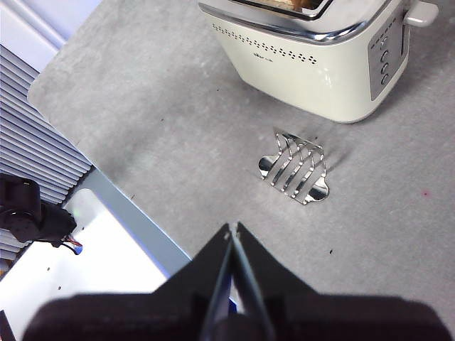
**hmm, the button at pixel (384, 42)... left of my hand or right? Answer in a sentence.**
Pretty sure it's right.

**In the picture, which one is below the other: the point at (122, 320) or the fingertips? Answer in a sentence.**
In the picture, the point at (122, 320) is below the fingertips.

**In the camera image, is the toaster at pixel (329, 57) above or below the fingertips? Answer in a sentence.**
In the camera image, the toaster at pixel (329, 57) is above the fingertips.

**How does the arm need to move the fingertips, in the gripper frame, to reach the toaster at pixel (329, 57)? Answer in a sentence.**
Move 99 millimeters right, 60 millimeters up and 248 millimeters forward.

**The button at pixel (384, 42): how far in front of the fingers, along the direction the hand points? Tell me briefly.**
About 267 millimeters.

